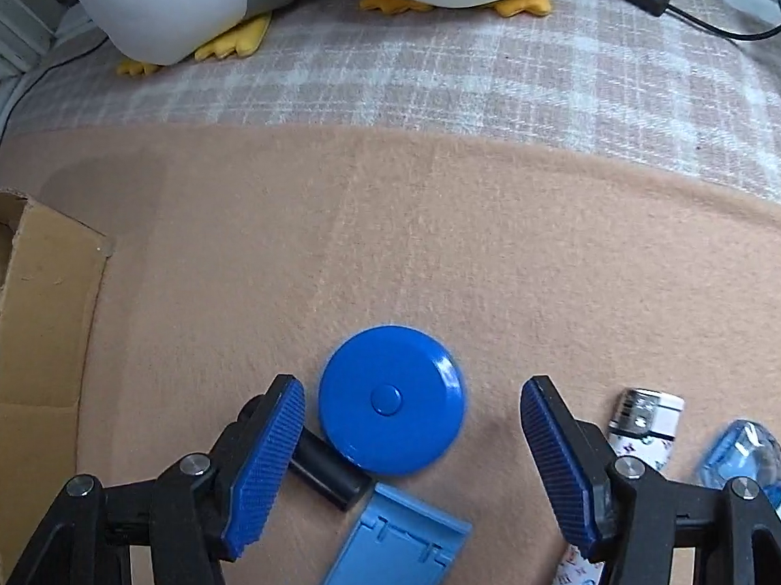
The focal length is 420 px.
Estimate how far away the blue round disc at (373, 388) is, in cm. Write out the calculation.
Physical size ≈ 4.8 cm
Edges: (329, 360), (453, 439)
Size in the image = √((453 − 329)² + (439 − 360)²) = 147 px
Distance = focal length × physical size ÷ size in the image = 420 × 4.8 ÷ 147 = 13.7 cm
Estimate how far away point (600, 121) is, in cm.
15.8
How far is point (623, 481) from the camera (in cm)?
6.8
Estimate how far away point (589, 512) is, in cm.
6.5
